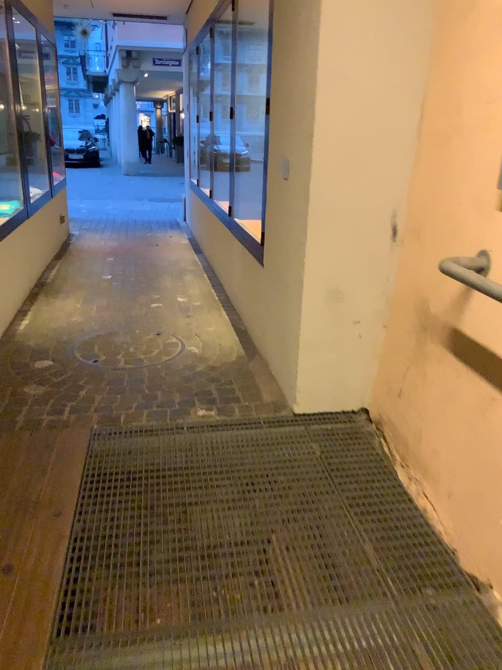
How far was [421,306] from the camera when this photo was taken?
2201 millimetres

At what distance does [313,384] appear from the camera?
8.40 feet

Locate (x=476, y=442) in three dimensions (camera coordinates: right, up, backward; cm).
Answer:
(72, -36, -176)

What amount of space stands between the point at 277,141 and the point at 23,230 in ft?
7.78

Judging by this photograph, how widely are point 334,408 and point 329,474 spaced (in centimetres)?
52

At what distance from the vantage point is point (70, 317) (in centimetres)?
380

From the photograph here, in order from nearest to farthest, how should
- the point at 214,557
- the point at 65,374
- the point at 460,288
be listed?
the point at 214,557
the point at 460,288
the point at 65,374

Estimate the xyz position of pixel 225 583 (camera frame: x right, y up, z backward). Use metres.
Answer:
(-0.07, -0.75, -1.62)

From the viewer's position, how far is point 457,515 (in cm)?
185

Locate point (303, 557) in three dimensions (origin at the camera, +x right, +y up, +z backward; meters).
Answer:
(0.17, -0.72, -1.73)

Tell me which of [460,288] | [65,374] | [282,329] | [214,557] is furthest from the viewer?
[65,374]

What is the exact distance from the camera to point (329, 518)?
190 cm

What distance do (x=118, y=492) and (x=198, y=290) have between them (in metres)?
2.67

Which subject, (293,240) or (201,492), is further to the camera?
(293,240)

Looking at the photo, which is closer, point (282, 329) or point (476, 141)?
point (476, 141)

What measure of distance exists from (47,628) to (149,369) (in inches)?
64.6

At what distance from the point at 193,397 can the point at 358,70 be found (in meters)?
1.62

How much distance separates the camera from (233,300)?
417 centimetres

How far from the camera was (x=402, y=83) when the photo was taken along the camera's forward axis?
2166mm

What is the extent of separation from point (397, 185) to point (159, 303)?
226cm

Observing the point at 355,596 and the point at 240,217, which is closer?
the point at 355,596

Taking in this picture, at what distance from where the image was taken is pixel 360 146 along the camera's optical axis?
2246mm

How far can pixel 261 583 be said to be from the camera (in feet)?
5.33
